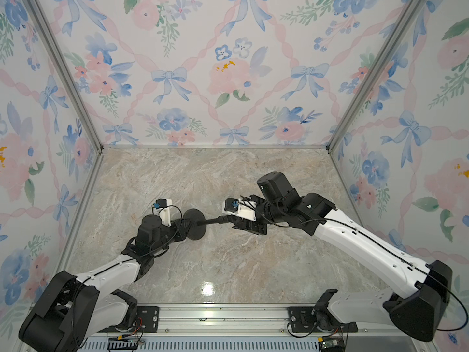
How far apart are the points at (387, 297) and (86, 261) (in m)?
0.882
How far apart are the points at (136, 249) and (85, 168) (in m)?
0.648
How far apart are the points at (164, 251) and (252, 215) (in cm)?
31.8
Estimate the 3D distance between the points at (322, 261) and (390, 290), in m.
0.370
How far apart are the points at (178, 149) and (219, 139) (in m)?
0.212
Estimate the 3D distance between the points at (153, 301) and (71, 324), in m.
0.420
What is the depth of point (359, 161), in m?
1.060
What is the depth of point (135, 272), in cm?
61.5
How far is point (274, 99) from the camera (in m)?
1.057
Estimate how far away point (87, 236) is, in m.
0.932
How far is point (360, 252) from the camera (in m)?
0.463
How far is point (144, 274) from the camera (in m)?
0.661
